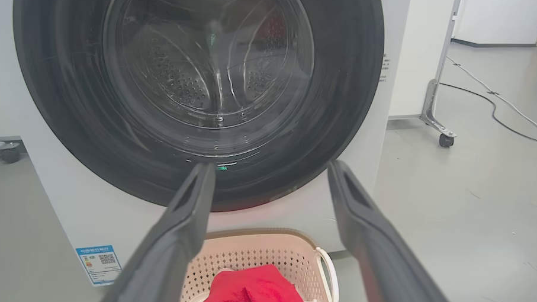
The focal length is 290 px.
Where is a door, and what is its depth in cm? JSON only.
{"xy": [207, 48], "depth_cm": 41.7}
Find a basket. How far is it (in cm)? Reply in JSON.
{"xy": [254, 243], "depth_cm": 50.8}
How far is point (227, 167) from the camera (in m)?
0.424
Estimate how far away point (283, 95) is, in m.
0.449
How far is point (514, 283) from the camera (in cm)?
55.3
